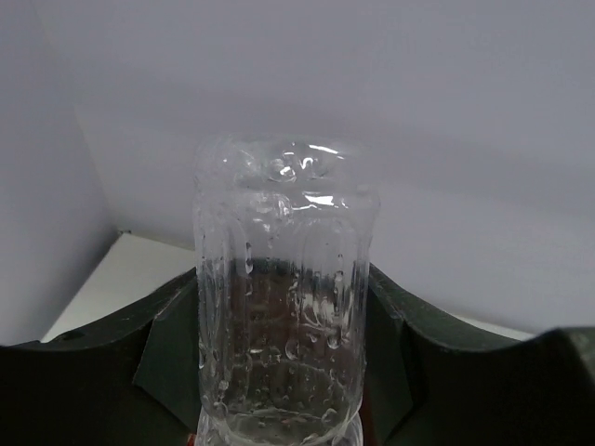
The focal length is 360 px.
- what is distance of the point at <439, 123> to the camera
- About 372 millimeters
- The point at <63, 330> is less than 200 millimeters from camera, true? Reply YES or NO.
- NO
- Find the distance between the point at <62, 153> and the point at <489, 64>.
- About 503 millimeters
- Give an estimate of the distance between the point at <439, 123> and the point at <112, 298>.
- About 492 millimeters
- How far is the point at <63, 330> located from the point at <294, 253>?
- About 498 millimeters
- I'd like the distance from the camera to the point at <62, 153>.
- About 468 millimeters
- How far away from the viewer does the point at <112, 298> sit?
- About 526 millimeters
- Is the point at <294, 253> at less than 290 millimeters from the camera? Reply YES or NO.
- YES
